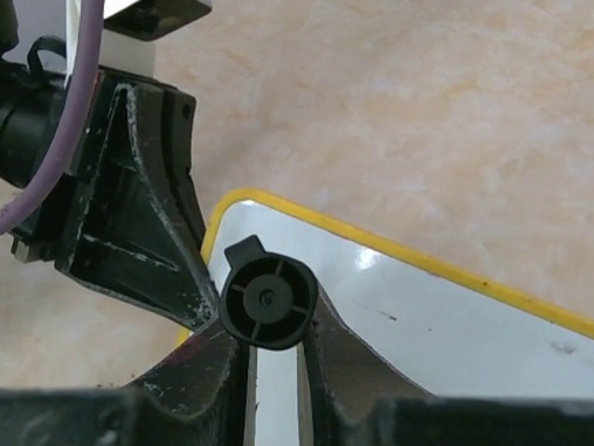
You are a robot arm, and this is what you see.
[request] Find out if point [424, 282] is farther than 3.6 in from the camera
[reply] Yes.
[request] depth of point [591, 361]
Tell me briefly.
[reply] Depth: 7.5 in.
[request] From where this photo was taken, how far away is point [86, 298]? Tell me briefly.
[reply] Roughly 16.4 in.
[request] Estimate the camera's range to point [476, 19]. Tell me briefly.
[reply] About 21.7 in from the camera.
[request] Who's closer to the camera, point [356, 75] or point [40, 438]? Tell me briefly.
[reply] point [40, 438]
[request] Give me the depth of point [494, 112]. Tell me briefly.
[reply] Close to 18.4 in.
